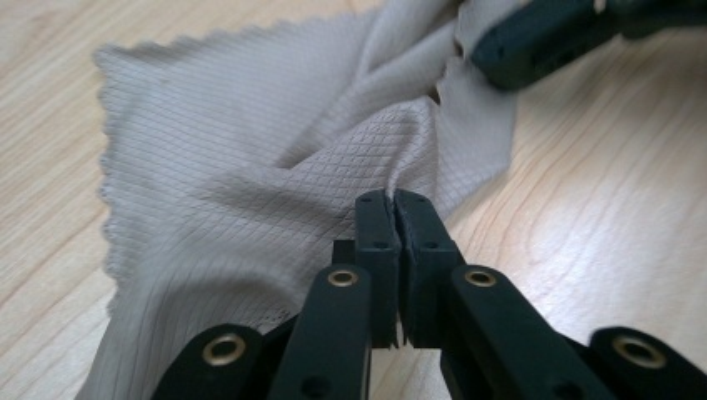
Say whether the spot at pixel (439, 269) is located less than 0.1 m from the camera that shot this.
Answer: Yes
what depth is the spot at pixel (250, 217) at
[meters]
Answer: 0.113 m
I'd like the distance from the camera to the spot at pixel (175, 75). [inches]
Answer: 5.9 in
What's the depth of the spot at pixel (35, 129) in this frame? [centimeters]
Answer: 14.1 cm
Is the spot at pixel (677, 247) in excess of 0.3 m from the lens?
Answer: No
